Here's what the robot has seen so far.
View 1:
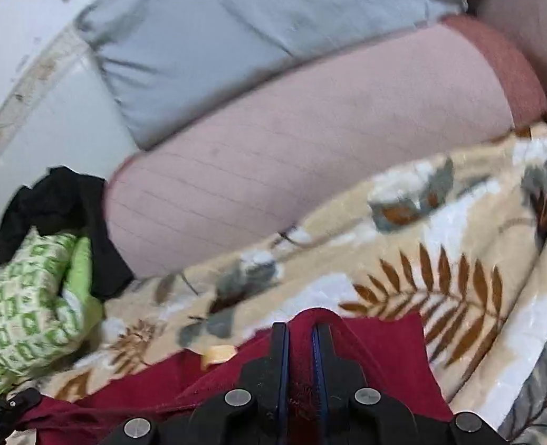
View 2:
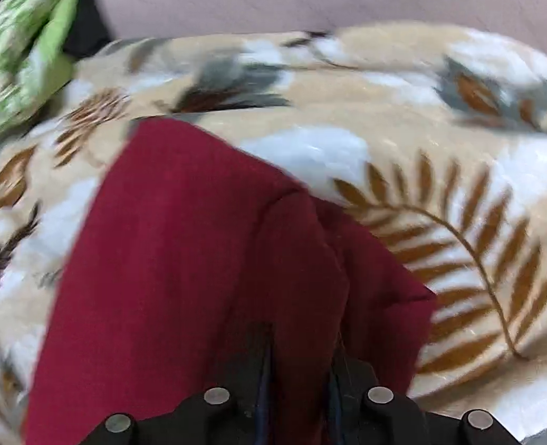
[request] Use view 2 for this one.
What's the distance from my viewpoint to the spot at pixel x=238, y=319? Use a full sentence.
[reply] The picture puts the spot at pixel x=238, y=319 at a depth of 5.0 inches.
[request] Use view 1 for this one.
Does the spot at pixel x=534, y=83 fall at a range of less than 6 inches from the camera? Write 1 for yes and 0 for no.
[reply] 0
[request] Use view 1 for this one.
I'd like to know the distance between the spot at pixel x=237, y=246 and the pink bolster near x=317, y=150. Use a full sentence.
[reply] distance from the spot at pixel x=237, y=246 to the pink bolster near x=317, y=150 is roughly 6.5 inches
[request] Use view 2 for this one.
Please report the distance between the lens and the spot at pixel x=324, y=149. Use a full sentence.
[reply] Along the camera's viewing axis, the spot at pixel x=324, y=149 is 7.8 inches out.
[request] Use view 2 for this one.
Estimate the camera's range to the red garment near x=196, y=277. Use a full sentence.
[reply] Relative to the camera, the red garment near x=196, y=277 sits at a depth of 5.5 inches.
